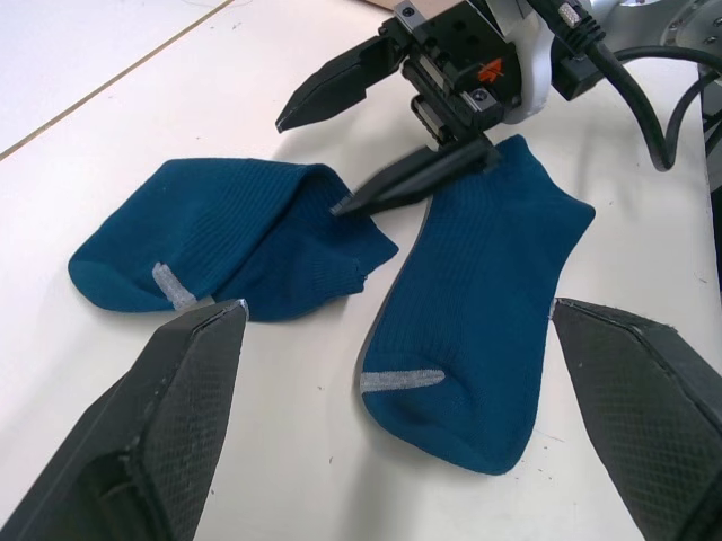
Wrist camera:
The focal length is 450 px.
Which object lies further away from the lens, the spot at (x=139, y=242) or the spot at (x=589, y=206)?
spot at (x=589, y=206)
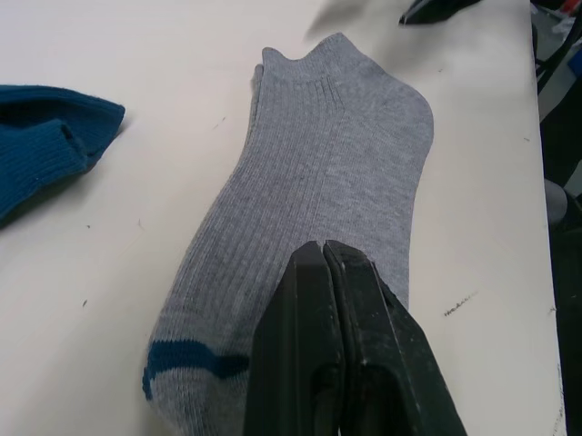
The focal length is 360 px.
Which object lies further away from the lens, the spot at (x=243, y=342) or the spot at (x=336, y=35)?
spot at (x=336, y=35)
